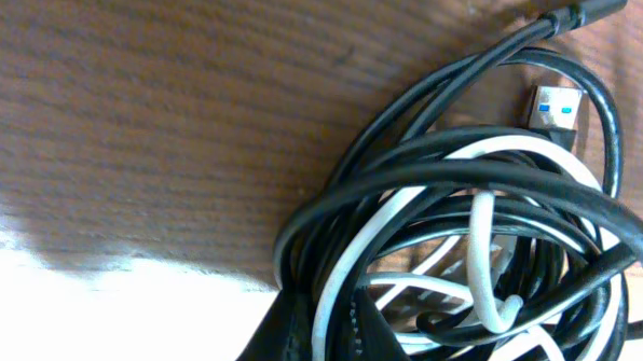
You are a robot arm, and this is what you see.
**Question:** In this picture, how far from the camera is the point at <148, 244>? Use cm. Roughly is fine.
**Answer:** 8 centimeters

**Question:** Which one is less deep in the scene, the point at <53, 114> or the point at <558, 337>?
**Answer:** The point at <53, 114>

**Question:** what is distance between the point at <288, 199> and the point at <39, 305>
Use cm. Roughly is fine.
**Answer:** 6 centimeters

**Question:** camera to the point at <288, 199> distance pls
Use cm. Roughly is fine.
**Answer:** 9 centimeters

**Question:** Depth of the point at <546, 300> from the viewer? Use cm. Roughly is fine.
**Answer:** 9 centimeters

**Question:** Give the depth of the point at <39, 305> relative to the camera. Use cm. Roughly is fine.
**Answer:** 8 centimeters

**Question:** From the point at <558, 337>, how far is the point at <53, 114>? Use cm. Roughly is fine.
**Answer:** 14 centimeters

